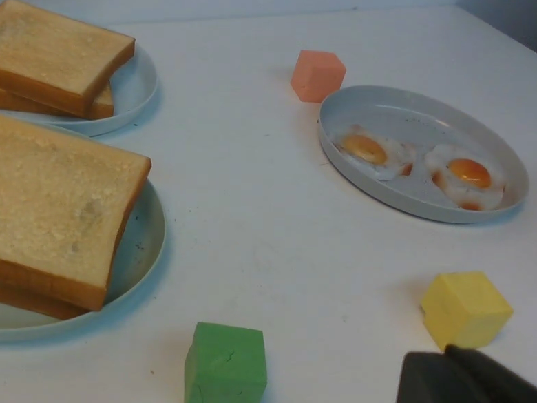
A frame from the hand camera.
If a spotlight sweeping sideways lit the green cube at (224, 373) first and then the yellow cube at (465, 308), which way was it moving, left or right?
right
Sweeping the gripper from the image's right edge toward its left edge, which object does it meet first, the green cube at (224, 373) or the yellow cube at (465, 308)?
the yellow cube
